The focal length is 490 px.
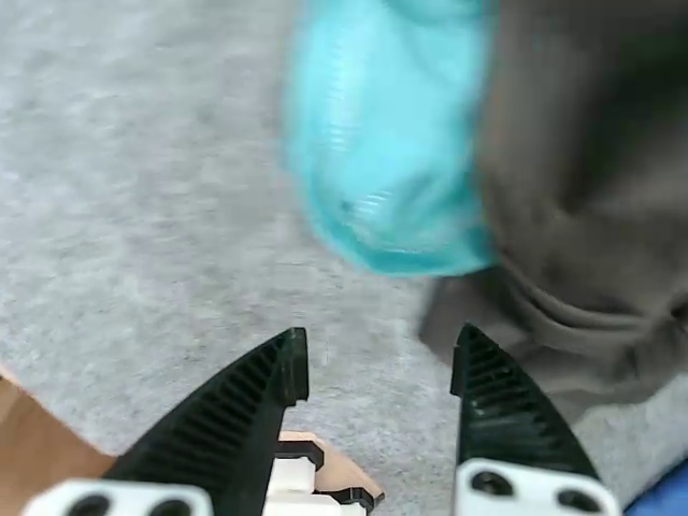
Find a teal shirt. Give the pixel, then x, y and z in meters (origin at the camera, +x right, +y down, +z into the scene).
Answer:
(386, 141), at (0.015, -0.032, 0.138)

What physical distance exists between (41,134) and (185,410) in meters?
0.106

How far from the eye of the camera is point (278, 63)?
138 millimetres

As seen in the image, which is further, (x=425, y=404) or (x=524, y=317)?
(x=425, y=404)

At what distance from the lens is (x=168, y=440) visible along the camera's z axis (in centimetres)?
8.8

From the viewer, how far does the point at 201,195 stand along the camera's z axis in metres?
0.163

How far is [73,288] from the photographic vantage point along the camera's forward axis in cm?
18.9

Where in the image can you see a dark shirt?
[590,162]

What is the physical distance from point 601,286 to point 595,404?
0.223 feet

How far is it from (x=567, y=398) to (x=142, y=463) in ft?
0.495

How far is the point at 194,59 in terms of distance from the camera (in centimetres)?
13.7

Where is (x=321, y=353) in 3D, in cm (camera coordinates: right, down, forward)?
(-0.4, 4.3, 21.0)

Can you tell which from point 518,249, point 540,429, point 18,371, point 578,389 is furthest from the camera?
point 18,371

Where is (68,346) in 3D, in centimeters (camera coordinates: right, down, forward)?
(-11.2, 3.9, 20.8)

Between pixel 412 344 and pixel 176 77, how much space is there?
0.135 metres

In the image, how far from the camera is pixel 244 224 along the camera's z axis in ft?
0.558

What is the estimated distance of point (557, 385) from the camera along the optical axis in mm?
167

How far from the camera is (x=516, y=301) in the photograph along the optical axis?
0.502ft

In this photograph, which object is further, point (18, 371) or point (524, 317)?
point (18, 371)
